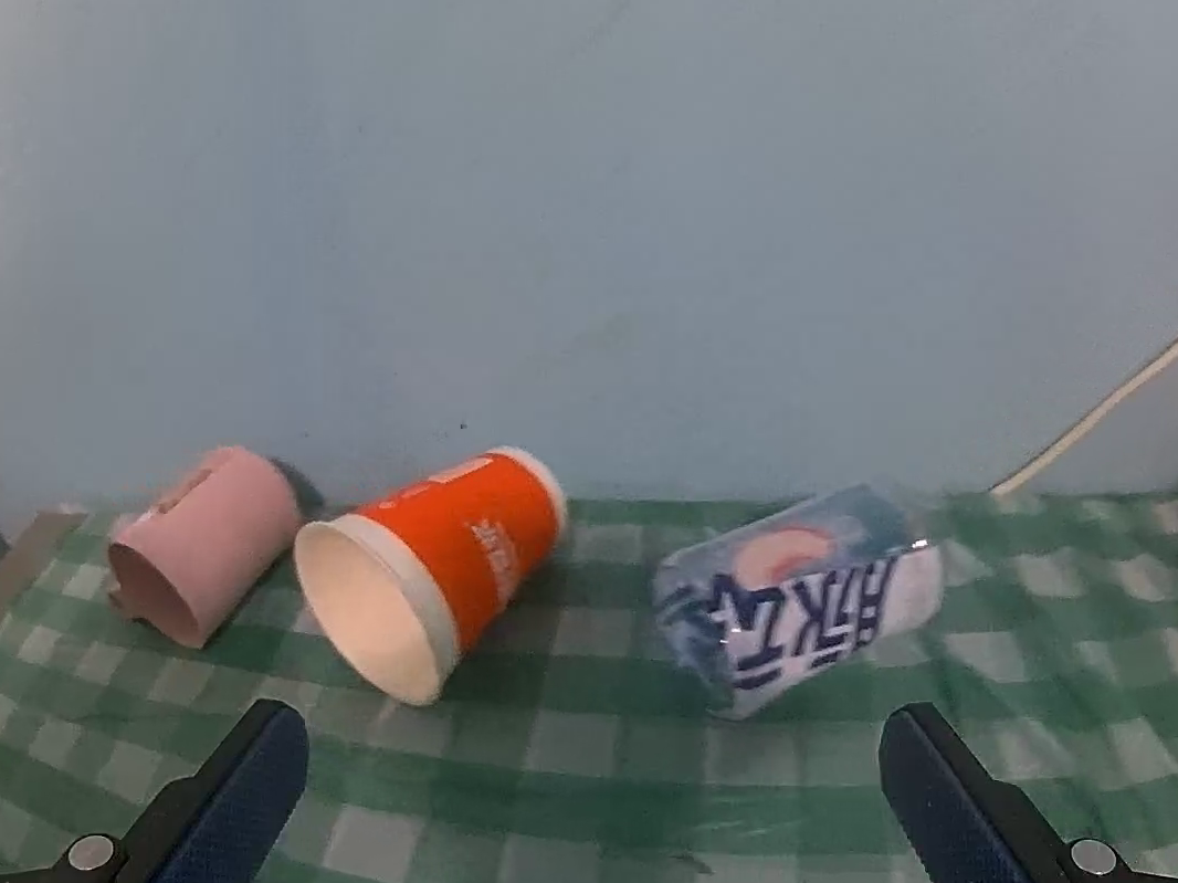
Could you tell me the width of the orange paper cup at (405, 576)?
2.8 in
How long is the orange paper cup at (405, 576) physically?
4.8 in
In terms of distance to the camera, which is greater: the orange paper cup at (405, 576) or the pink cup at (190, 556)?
the pink cup
